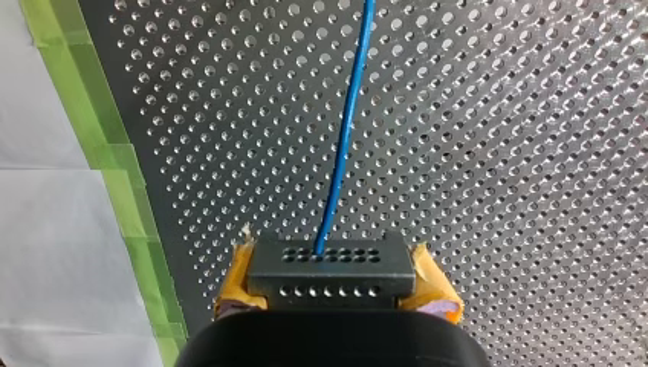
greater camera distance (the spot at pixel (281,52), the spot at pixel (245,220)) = The spot at pixel (245,220)
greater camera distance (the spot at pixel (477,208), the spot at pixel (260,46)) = The spot at pixel (477,208)
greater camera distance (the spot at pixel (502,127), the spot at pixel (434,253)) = The spot at pixel (434,253)
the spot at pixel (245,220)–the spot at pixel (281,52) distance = 17.7 cm
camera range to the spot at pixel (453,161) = 42.4 cm
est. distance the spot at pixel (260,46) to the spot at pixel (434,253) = 26.8 cm
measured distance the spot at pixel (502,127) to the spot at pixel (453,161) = 5.0 cm
